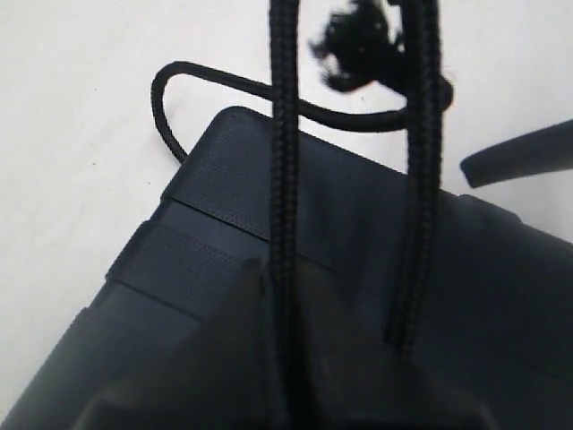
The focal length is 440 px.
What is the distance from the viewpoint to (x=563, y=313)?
17.1 centimetres

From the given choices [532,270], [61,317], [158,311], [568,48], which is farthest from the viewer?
[568,48]

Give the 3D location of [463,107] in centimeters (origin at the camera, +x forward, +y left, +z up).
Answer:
(30.2, -12.1, 5.9)

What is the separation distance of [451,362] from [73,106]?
0.25 metres

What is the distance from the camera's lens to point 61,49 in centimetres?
29.8

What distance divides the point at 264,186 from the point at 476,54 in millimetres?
233

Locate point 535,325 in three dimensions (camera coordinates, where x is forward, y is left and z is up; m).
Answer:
(0.168, -0.095, -0.049)

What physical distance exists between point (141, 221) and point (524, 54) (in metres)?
0.30

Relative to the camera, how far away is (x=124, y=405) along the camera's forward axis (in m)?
0.05

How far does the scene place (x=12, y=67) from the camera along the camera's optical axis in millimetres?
287

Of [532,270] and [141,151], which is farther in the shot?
[141,151]

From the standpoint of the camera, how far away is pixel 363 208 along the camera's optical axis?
18.4cm

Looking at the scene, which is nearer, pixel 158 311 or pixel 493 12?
pixel 158 311

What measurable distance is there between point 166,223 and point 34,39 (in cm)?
21.2

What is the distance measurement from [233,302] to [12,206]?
0.659 ft

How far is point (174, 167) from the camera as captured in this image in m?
0.26

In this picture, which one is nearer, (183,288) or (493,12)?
(183,288)

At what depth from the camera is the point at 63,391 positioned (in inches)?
5.52

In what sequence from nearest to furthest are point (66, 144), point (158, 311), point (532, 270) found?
point (158, 311) < point (532, 270) < point (66, 144)

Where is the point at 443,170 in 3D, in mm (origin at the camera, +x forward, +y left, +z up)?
(276, -99, 15)

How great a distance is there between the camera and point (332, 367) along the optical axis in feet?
0.21

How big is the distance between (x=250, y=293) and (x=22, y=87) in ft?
0.85

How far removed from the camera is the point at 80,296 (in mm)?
217
